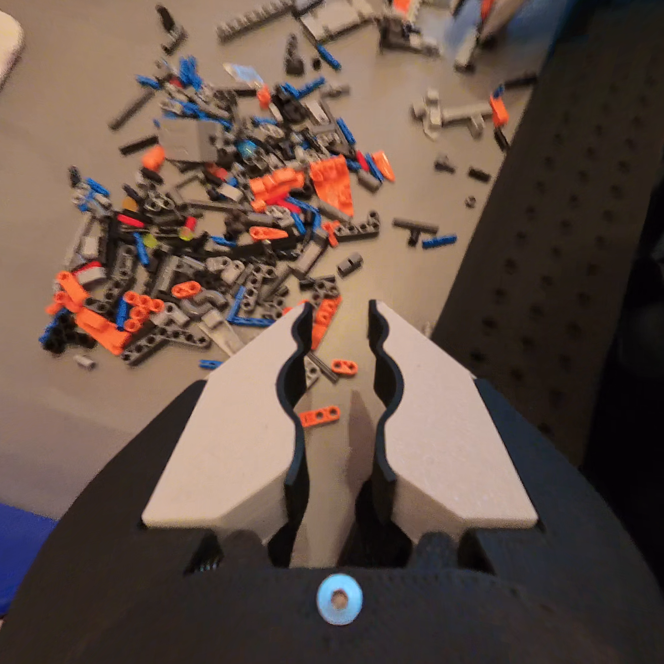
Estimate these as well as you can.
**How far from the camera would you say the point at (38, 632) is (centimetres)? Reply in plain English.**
The camera is separated from the point at (38, 632) by 4.9 centimetres.

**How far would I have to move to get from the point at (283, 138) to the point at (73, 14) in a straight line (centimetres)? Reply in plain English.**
The straight-line distance between the point at (283, 138) and the point at (73, 14) is 20.3 centimetres.

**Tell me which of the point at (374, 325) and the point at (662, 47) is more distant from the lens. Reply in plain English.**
Of the point at (374, 325) and the point at (662, 47), the one with the larger depth is the point at (662, 47).

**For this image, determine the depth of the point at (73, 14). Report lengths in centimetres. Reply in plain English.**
The point at (73, 14) appears at a camera distance of 30.2 centimetres.

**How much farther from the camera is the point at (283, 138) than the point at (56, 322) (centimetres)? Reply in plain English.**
With the point at (56, 322) set to zero depth, the point at (283, 138) sits at 4.4 centimetres.

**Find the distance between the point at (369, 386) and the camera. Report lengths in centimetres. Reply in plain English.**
The camera is separated from the point at (369, 386) by 22.0 centimetres.

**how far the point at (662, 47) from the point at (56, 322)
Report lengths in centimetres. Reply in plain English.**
The vector from the point at (662, 47) to the point at (56, 322) has a length of 46.9 centimetres.

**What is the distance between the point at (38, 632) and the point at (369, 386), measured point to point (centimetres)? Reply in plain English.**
The segment joining the point at (38, 632) and the point at (369, 386) has a length of 18.2 centimetres.

